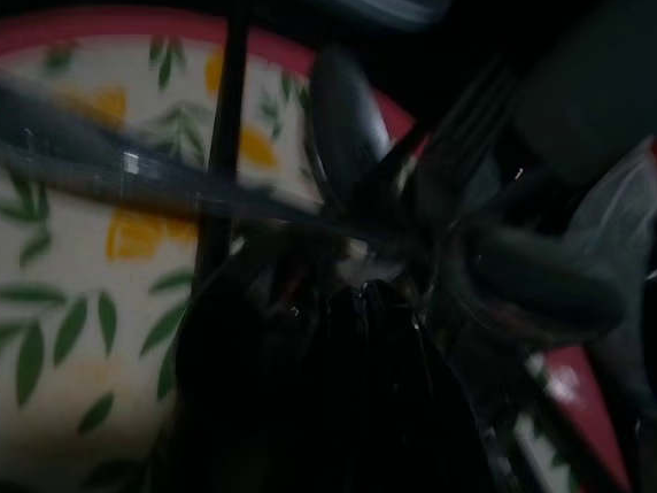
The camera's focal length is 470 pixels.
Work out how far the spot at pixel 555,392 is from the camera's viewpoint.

161mm

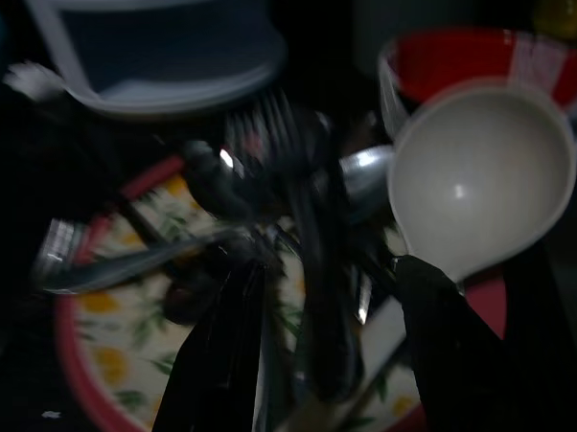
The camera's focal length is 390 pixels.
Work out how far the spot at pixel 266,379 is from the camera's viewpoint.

158mm

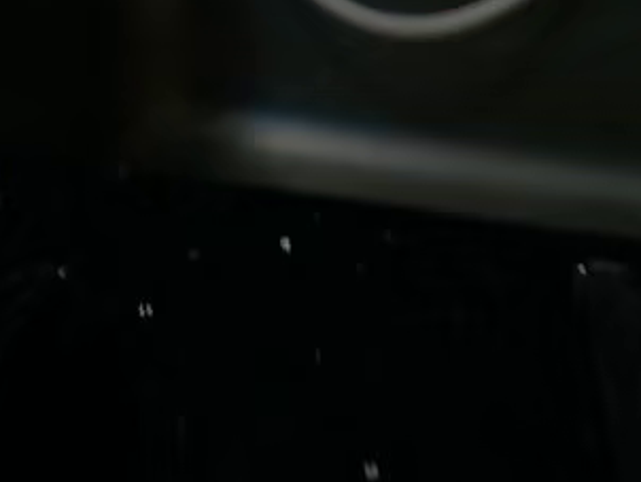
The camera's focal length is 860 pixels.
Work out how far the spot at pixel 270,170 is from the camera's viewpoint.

555mm

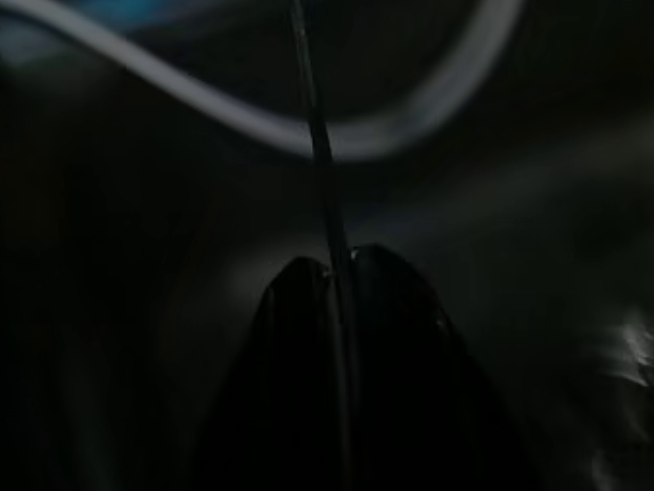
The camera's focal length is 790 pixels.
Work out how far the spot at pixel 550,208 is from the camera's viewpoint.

533mm

